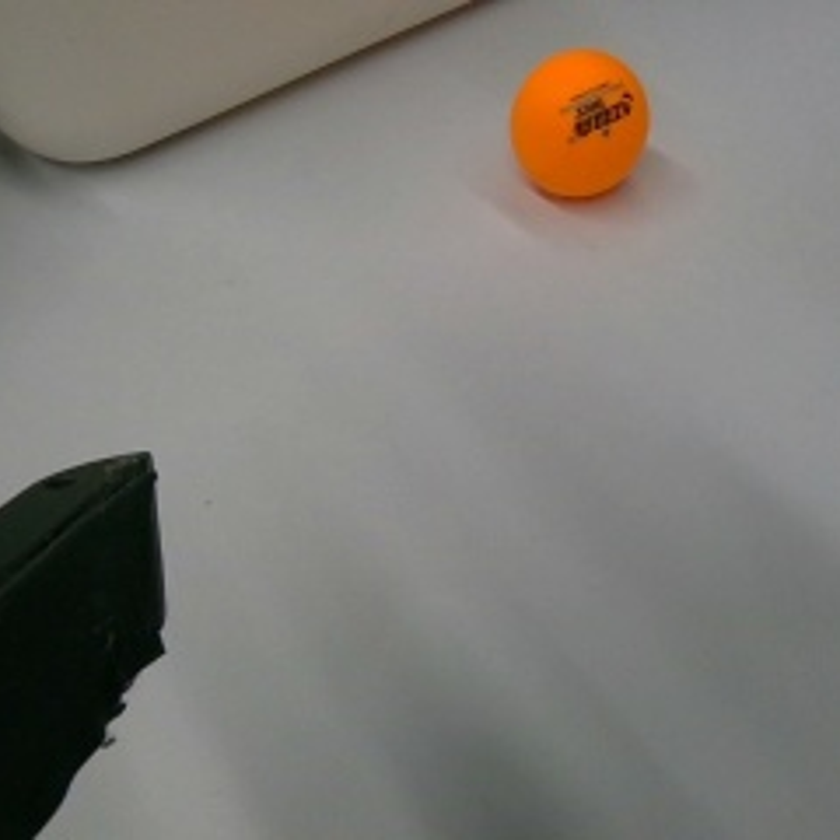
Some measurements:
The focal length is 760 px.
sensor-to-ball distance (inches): 8.0
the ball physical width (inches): 1.5
